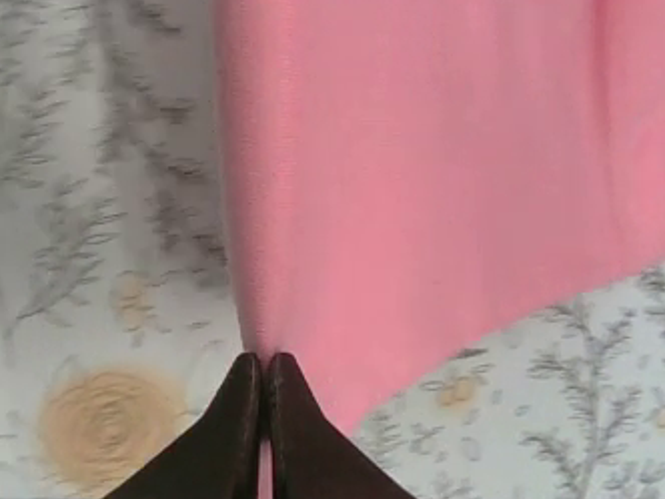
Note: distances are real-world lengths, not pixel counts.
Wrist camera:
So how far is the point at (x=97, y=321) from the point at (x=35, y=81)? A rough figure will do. About 3 inches.
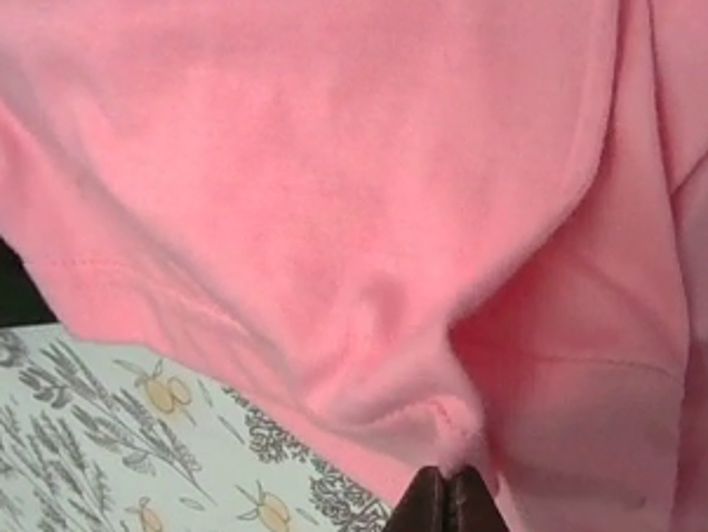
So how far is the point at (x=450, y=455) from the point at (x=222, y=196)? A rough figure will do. About 3 inches.
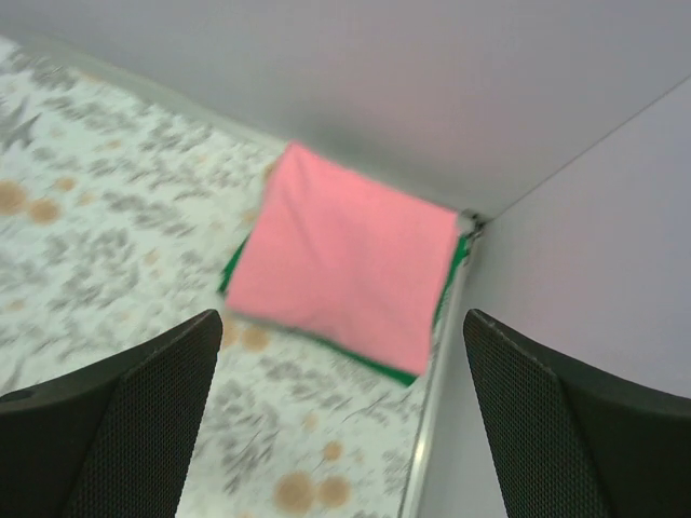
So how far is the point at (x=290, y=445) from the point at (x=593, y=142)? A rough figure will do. About 17 inches.
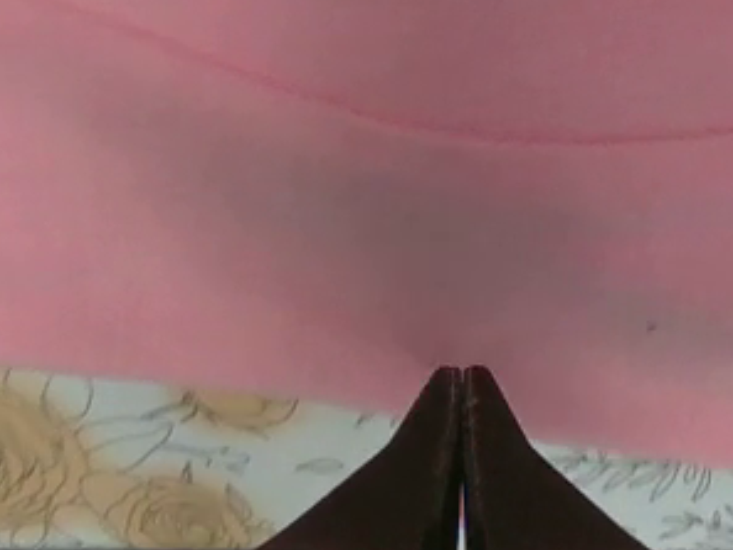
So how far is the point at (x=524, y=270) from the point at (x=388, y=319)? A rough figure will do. About 1 inch.
